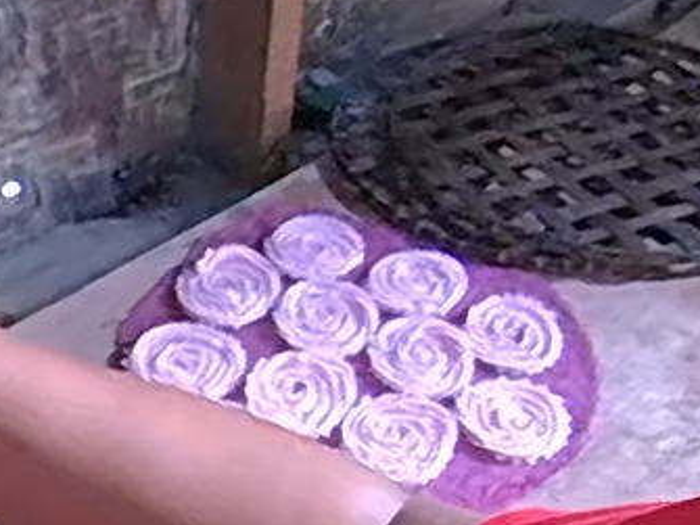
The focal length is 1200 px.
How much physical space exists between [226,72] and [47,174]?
196 mm

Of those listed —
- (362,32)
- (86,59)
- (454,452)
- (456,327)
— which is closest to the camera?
(454,452)

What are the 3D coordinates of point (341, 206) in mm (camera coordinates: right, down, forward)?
(-7, -48, 1028)

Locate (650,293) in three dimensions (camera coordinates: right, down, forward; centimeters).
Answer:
(24.2, 2.5, 95.4)

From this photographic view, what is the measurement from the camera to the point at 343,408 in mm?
839

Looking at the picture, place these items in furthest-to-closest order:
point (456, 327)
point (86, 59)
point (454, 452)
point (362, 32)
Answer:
point (362, 32) → point (86, 59) → point (456, 327) → point (454, 452)

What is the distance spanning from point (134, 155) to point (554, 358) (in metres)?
0.479

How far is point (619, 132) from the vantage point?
1.134 meters

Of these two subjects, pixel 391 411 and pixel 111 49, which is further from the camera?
pixel 111 49

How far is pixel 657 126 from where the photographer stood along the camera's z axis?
1134 millimetres

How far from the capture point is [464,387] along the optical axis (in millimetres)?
855

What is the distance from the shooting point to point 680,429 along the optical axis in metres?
0.836

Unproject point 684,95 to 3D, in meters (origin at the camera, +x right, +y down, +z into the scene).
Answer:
(0.332, -0.166, 1.170)

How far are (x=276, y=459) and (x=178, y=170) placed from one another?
0.752m

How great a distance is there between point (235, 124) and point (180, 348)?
14.70 inches

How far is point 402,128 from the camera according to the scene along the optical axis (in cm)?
113.2

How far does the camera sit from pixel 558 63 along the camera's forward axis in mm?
1223

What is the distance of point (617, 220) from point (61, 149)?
49.4 centimetres

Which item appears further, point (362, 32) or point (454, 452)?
point (362, 32)

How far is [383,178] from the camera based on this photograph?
105.1 cm

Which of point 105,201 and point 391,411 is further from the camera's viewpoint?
point 105,201

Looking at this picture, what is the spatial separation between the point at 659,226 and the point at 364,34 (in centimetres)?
48.0

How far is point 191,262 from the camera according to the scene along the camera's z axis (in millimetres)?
955
